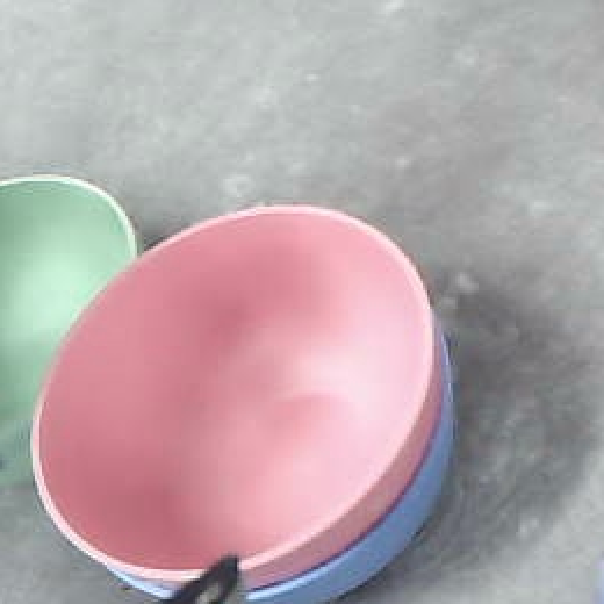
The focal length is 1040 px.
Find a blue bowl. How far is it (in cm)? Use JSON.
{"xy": [361, 563], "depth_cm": 35.8}
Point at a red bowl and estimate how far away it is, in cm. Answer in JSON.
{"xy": [242, 400], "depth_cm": 43.5}
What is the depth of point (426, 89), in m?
0.538
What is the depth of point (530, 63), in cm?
52.7
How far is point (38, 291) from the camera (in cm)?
52.5
